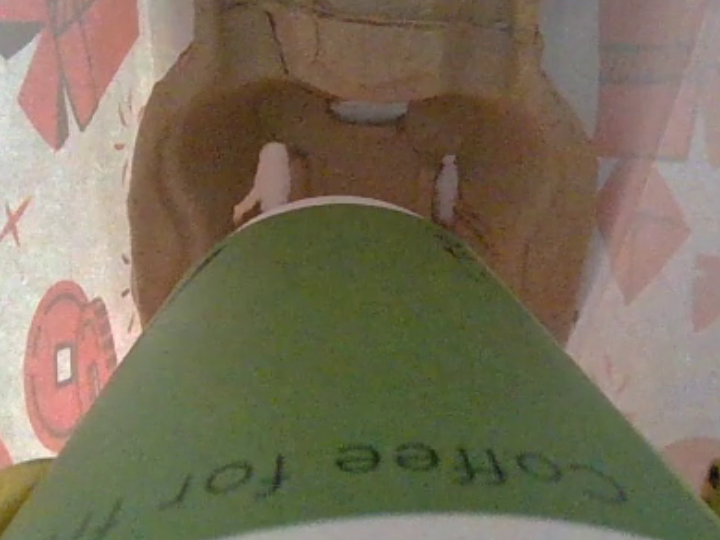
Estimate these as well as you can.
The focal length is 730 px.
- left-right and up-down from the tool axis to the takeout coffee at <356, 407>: 4 mm left and 29 mm up.
